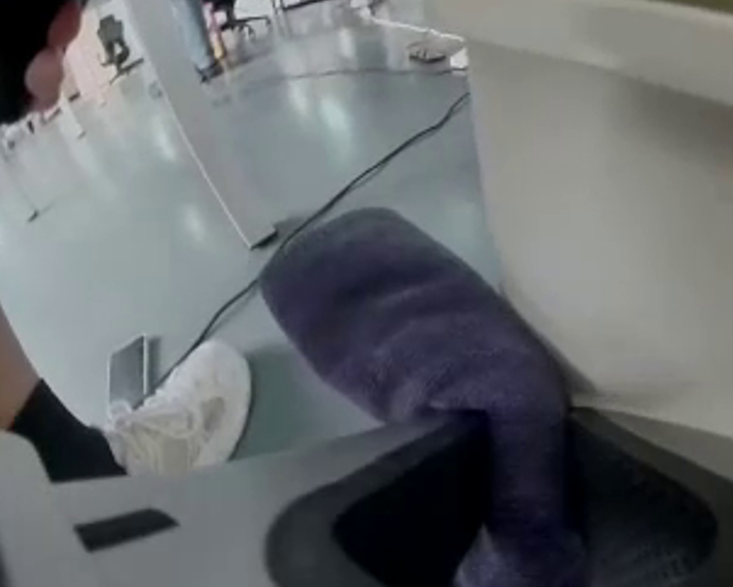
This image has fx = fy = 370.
<question>Need depth of the spot at pixel column 239, row 378 from the camera. Use mm. Spell it out.</question>
<answer>four hundred sixty-four millimetres</answer>
<question>Estimate the camera's range to the spot at pixel column 407, row 161. Use mm. Spell it out.</question>
<answer>seven hundred thirty-nine millimetres</answer>
<question>Is the spot at pixel column 295, row 118 less than 2200 millimetres out from the lens? True or false?</question>
<answer>true</answer>
<question>I need to know if the spot at pixel column 239, row 356 is closer than 1200 millimetres to the camera. True or false?</question>
<answer>true</answer>
